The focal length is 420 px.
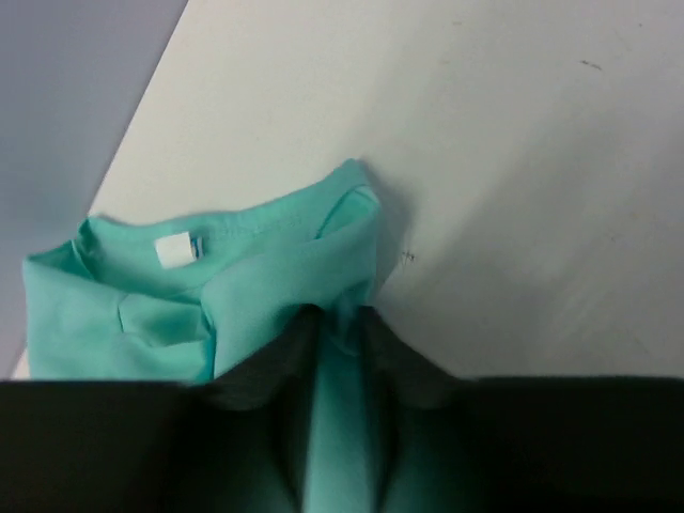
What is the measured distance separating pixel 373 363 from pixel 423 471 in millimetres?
53

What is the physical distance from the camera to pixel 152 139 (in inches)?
8.78

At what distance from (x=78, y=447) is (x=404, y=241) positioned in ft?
0.422

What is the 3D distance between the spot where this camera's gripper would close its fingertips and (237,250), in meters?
0.047

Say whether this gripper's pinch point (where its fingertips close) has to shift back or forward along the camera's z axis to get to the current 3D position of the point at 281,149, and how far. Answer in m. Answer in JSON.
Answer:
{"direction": "forward", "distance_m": 0.030}

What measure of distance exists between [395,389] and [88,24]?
0.215 meters

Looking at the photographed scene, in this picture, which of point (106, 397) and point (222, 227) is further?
point (222, 227)

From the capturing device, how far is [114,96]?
0.725 feet

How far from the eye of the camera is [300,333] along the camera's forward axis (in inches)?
4.37

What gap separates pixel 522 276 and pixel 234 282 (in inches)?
3.84

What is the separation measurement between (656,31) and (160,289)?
19.4 centimetres

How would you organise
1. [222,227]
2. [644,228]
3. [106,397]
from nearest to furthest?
[106,397], [644,228], [222,227]

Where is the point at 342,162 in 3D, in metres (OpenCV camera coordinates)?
(0.001, -0.036, 0.163)

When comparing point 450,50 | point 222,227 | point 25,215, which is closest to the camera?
point 450,50

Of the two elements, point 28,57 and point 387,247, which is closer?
point 387,247

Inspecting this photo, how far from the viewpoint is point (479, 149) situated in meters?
0.138

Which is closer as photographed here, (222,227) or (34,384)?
(34,384)

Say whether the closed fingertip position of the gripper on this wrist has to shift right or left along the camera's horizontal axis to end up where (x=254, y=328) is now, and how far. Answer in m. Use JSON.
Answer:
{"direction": "left", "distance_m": 0.027}

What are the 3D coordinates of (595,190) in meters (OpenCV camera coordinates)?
(0.074, -0.019, 0.121)

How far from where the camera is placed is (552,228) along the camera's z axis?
0.127m

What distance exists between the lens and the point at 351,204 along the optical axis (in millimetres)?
153

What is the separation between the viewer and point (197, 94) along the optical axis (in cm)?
20.6

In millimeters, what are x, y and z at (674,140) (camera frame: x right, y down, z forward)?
(90, -31, 112)

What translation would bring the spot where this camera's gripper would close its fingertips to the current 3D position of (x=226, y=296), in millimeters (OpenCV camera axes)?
(-39, -3, 6)

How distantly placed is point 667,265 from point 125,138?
0.252 m

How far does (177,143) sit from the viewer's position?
0.212m

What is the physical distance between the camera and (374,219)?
0.484 ft
